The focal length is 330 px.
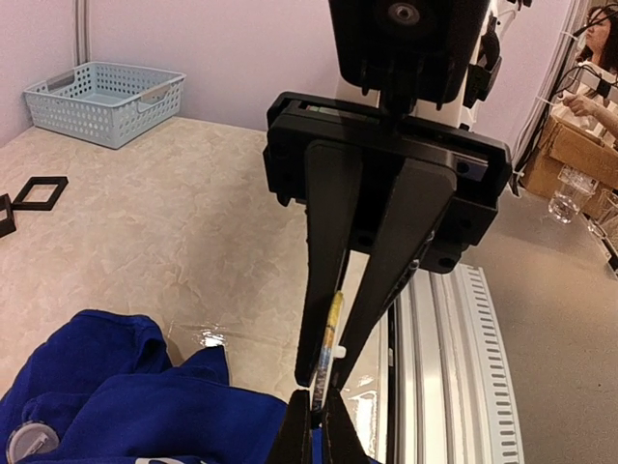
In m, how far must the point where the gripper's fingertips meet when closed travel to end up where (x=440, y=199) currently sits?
0.076

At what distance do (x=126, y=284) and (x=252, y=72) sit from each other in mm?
484

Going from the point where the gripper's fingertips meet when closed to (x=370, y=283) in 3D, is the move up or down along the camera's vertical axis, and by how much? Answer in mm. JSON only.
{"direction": "up", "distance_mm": 36}

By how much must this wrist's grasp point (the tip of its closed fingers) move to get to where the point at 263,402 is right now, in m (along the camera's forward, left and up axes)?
(0.119, 0.031, -0.067)

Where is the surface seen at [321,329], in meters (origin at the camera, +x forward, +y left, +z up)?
(0.101, -0.004, -0.031)

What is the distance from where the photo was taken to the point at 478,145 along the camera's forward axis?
0.118 meters

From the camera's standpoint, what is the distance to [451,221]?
0.441ft

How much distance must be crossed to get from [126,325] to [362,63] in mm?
287

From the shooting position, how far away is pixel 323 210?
0.106 meters

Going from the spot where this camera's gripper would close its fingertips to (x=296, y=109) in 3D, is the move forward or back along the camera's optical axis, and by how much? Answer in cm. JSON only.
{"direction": "forward", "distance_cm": 3.4}

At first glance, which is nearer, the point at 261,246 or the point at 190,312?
the point at 190,312

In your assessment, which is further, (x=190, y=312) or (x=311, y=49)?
(x=311, y=49)

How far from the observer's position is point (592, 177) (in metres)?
0.573

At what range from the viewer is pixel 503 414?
0.842ft

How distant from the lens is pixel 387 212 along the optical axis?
0.103 metres

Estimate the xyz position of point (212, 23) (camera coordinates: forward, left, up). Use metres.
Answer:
(0.559, 0.185, 0.400)

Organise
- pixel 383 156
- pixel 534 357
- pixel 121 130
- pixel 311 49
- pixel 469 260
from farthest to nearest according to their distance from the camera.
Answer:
pixel 311 49 > pixel 121 130 > pixel 469 260 > pixel 534 357 > pixel 383 156

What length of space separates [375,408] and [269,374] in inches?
3.72

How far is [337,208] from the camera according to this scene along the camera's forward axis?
106 mm

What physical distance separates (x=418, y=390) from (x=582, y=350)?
0.879 ft

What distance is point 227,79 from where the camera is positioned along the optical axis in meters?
0.630

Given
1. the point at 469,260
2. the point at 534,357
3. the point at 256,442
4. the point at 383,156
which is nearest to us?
the point at 256,442

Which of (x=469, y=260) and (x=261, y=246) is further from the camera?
(x=469, y=260)

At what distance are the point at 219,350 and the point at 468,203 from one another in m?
0.227

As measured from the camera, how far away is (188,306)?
30.5 cm

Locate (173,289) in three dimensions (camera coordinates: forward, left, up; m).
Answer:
(0.317, 0.134, -0.060)

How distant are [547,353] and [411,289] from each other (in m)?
0.196
